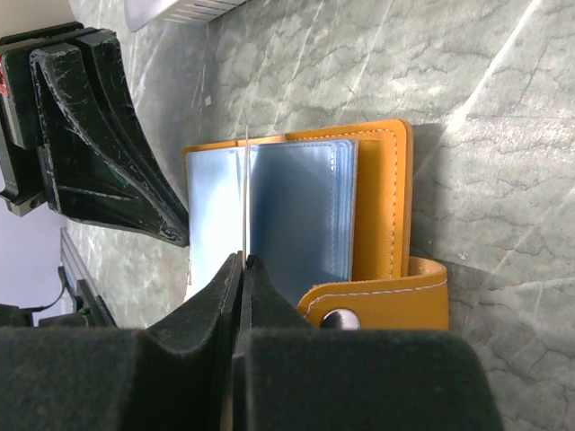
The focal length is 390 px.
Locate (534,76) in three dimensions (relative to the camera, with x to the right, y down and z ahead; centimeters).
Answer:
(5.9, -3.3, 9.7)

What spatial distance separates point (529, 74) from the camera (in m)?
0.098

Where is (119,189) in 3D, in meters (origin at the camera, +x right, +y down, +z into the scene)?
(-0.099, -0.015, 0.221)

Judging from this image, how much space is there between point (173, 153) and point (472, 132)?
20.8cm

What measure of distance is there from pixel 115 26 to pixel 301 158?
0.330 metres

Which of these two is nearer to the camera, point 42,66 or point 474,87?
point 474,87

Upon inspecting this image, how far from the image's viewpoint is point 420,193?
12.2 centimetres

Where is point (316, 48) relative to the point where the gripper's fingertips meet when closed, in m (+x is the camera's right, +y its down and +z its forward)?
(0.028, -0.083, 0.005)

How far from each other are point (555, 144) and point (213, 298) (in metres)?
0.089

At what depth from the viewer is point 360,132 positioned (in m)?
0.126

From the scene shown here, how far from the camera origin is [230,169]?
180 millimetres

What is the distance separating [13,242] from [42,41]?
0.620 metres

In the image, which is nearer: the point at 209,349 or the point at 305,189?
the point at 209,349

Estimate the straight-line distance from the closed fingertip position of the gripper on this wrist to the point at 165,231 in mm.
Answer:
98

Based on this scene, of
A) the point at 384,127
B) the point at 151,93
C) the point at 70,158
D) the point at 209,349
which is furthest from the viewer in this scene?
the point at 151,93

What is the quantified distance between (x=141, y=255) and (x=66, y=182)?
137 millimetres

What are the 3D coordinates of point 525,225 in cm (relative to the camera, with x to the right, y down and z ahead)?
(5.9, 0.3, 10.1)

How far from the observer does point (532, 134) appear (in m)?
0.098

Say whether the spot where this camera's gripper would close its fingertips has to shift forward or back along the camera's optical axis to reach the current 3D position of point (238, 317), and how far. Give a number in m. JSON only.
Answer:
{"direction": "back", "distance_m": 0.055}

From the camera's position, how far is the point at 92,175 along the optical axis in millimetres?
221

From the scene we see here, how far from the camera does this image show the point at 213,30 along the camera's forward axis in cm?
21.6

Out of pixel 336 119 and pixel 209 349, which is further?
pixel 336 119

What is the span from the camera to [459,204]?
0.371ft

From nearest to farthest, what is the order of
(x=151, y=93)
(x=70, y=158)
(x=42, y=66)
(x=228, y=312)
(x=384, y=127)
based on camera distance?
(x=228, y=312) < (x=384, y=127) < (x=42, y=66) < (x=70, y=158) < (x=151, y=93)

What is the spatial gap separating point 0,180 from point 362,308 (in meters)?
0.723

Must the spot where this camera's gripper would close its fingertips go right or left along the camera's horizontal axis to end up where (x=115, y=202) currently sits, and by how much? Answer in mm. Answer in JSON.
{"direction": "left", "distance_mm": 88}

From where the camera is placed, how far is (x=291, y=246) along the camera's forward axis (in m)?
0.145
